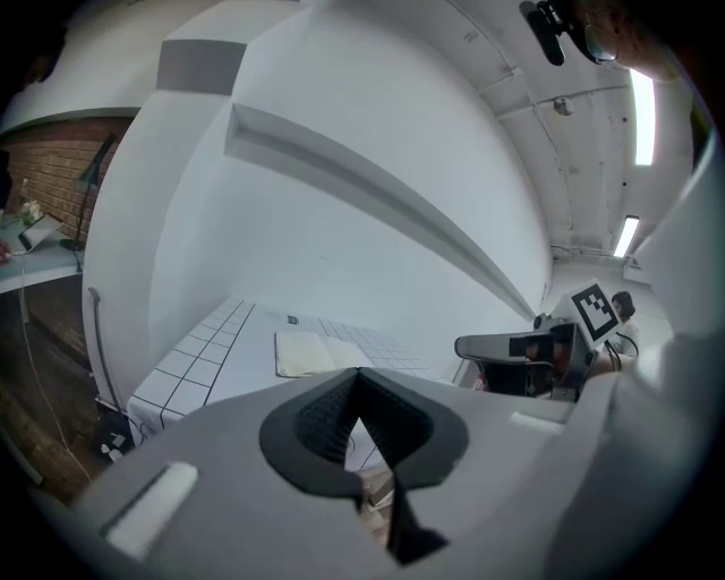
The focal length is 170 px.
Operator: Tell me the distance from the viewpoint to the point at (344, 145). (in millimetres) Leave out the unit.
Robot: 549
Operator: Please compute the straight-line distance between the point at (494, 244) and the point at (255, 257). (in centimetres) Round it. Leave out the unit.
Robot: 158
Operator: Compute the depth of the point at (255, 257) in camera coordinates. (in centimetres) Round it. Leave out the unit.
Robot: 63
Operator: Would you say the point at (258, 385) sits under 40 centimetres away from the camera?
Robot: Yes.
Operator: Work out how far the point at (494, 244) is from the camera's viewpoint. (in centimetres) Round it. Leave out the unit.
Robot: 113
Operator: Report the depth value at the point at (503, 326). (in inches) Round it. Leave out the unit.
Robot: 75
